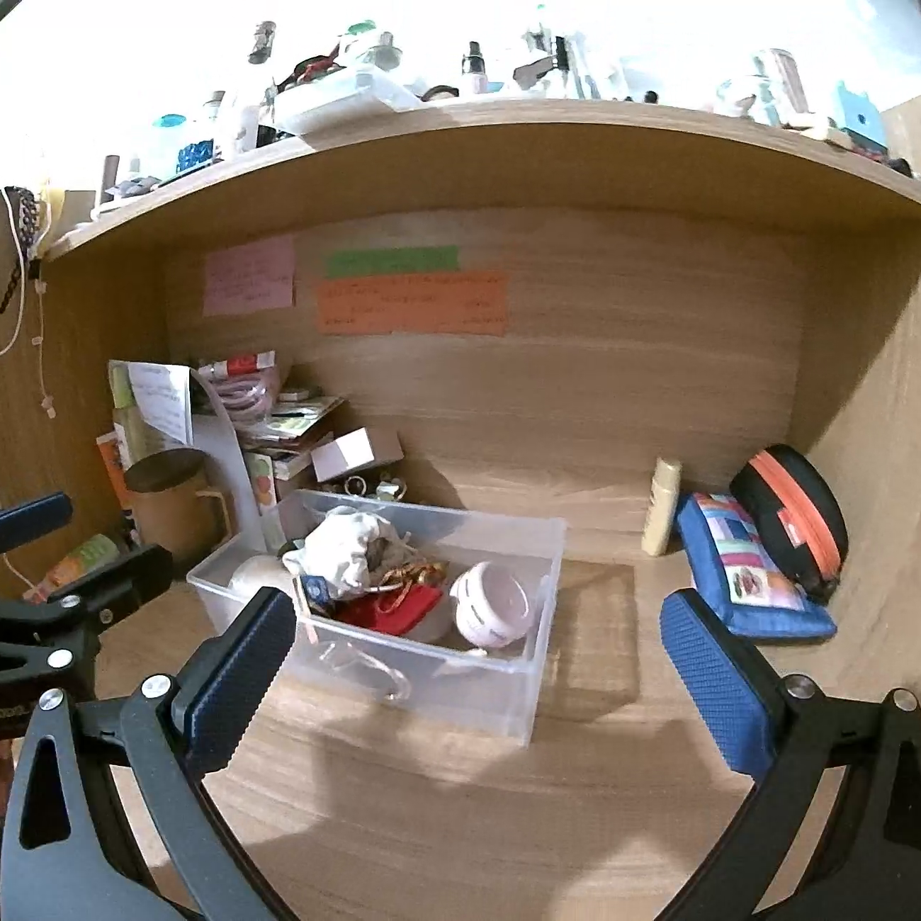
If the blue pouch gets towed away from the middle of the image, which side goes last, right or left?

Left

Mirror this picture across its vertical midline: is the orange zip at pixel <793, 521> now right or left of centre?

Left

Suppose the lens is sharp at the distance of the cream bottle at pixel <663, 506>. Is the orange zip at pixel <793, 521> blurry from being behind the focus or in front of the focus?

In front of the focus

